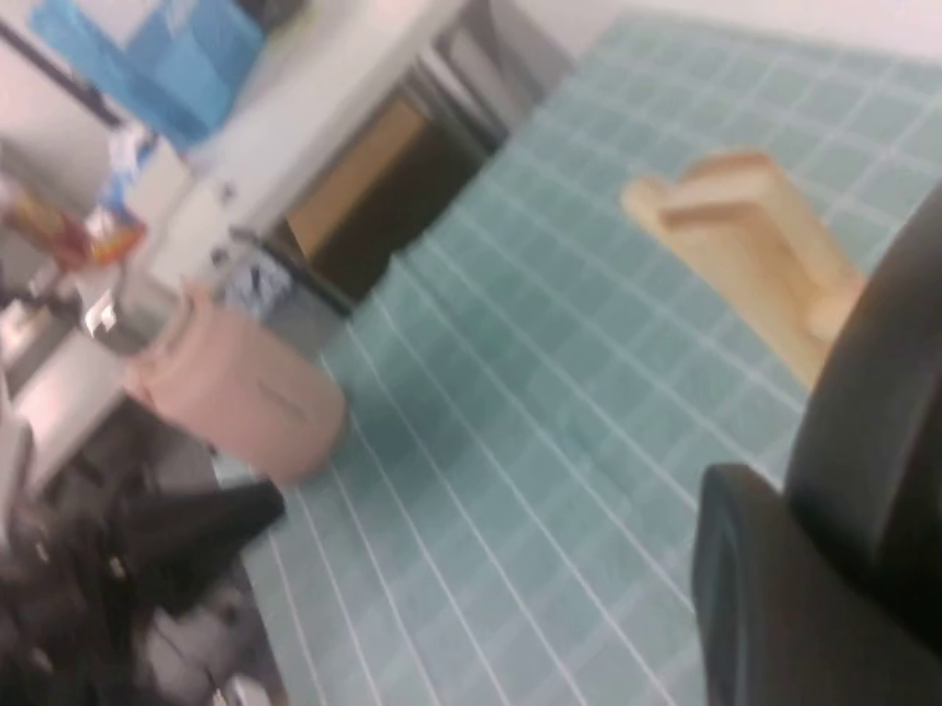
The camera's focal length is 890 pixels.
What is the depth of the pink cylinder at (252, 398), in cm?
78.6
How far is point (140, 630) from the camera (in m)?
0.459
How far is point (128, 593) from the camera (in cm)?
45.0
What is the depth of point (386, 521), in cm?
70.8
